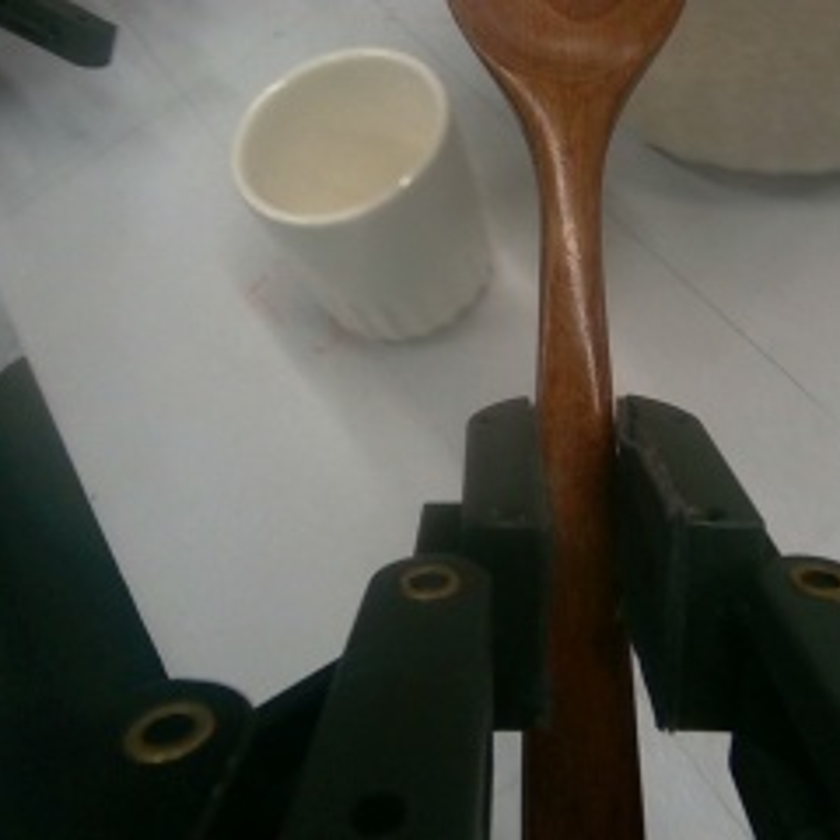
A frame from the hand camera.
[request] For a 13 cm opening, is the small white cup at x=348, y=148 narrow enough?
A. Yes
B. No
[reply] A. Yes
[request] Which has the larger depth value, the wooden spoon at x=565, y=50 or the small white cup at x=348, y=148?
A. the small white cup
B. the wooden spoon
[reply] A. the small white cup
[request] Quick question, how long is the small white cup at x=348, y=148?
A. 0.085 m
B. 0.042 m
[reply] A. 0.085 m
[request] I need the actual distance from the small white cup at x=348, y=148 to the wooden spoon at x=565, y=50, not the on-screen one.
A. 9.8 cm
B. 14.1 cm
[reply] B. 14.1 cm
